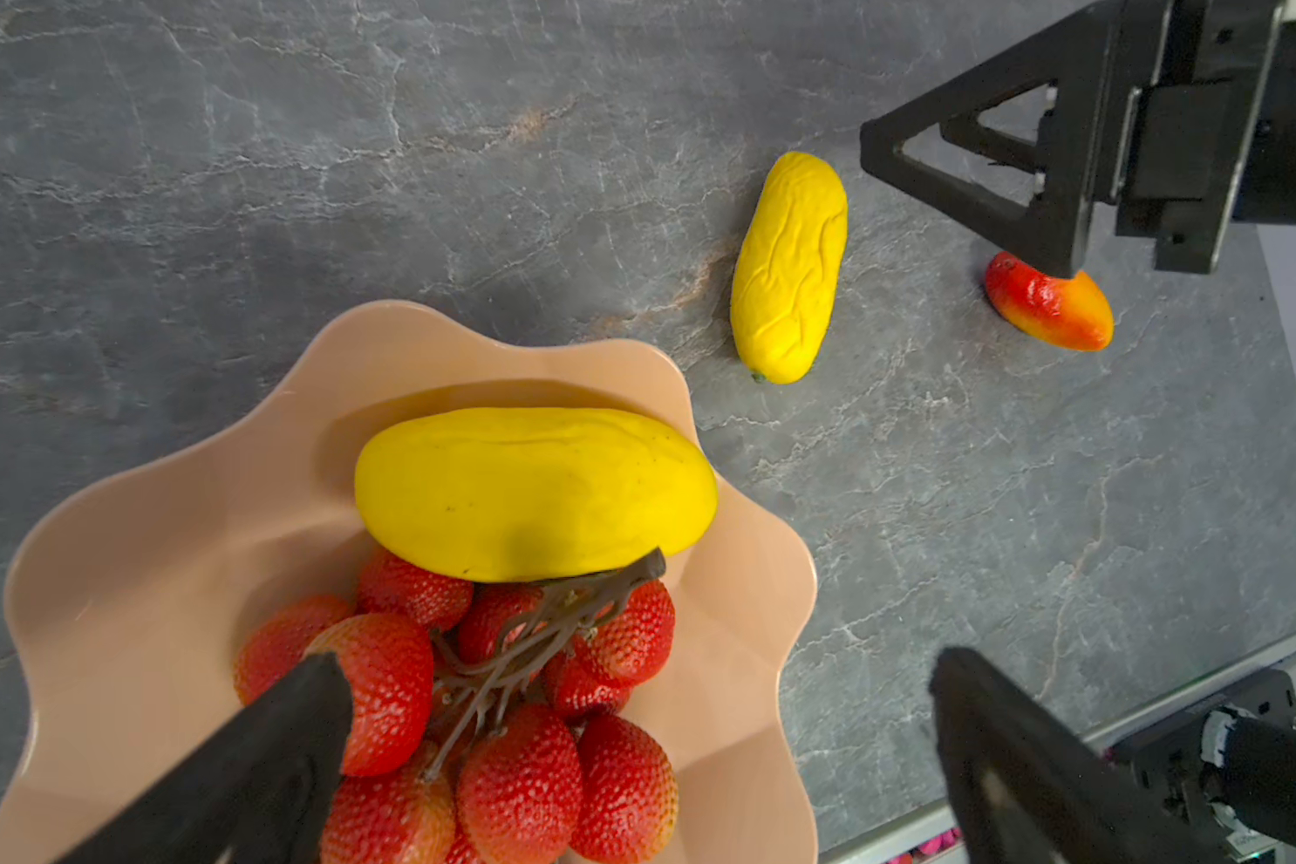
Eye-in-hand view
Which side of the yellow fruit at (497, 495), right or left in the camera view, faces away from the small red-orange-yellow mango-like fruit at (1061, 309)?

Left.

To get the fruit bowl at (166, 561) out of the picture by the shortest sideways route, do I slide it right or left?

Left.

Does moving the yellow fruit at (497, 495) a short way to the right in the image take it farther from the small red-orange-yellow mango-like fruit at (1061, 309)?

No.

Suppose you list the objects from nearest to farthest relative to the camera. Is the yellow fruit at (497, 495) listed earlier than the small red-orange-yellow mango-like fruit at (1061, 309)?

Yes.

